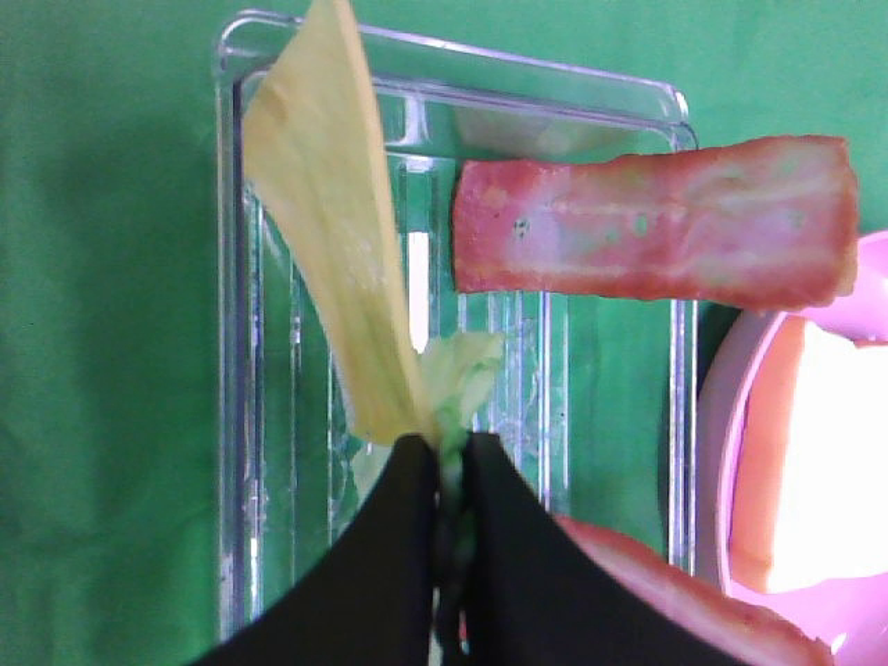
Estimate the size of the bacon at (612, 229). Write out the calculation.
Real size ≈ 10.8 cm
Edges: (454, 236), (857, 219)
Apparent size = √((857 - 454)² + (236 - 219)²) = 403 px
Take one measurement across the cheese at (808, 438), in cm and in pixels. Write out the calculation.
Real size ≈ 10.6 cm
Edges: (808, 321), (808, 586)
Apparent size = 586 - 321 = 265 px
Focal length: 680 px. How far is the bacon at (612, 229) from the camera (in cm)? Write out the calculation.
Distance from the camera = focal length · real size / apparent size = 680 · 10.8 / 403 = 18.2 cm
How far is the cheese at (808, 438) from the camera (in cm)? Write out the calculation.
Distance from the camera = focal length · real size / apparent size = 680 · 10.6 / 265 = 27.2 cm
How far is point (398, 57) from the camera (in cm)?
20.8
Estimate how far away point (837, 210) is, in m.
0.168
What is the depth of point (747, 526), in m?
0.265
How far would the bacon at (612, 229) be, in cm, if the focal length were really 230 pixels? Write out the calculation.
Distance from the camera = focal length · real size / apparent size = 230 · 10.8 / 403 = 6.2 cm
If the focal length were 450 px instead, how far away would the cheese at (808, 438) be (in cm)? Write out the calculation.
Distance from the camera = focal length · real size / apparent size = 450 · 10.6 / 265 = 18.0 cm
